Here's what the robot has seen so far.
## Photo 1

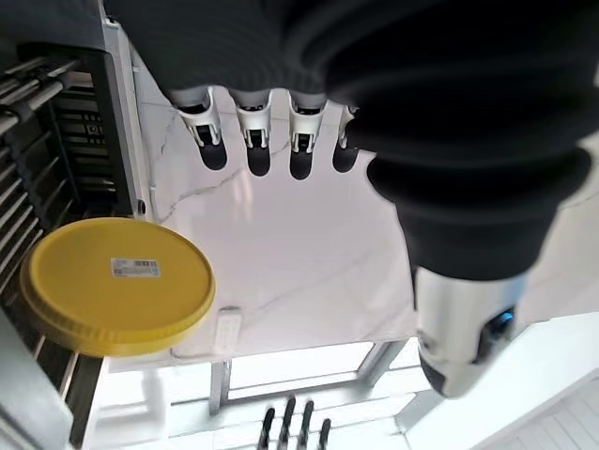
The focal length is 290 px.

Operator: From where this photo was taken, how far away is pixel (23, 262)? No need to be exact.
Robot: 11 in
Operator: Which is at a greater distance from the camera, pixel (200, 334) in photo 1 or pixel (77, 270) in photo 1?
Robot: pixel (200, 334) in photo 1
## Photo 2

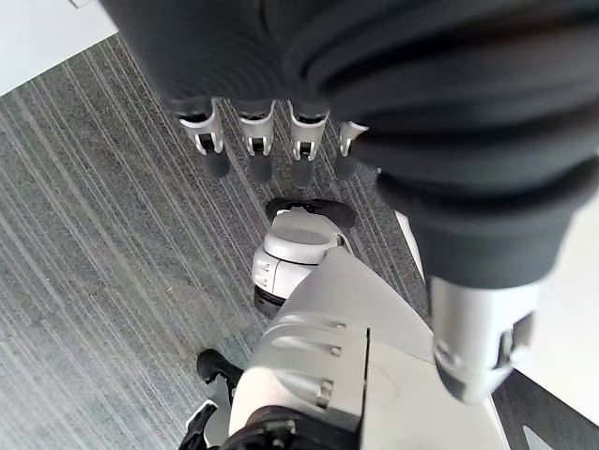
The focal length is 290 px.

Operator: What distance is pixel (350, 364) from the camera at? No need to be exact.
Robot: 4 in
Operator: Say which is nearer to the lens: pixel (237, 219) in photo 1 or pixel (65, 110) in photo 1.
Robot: pixel (65, 110) in photo 1
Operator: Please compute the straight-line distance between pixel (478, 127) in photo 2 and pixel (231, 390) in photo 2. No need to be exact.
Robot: 28 in
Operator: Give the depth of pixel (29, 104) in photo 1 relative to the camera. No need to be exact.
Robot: 9 in
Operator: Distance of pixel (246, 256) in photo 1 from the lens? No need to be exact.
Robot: 30 in
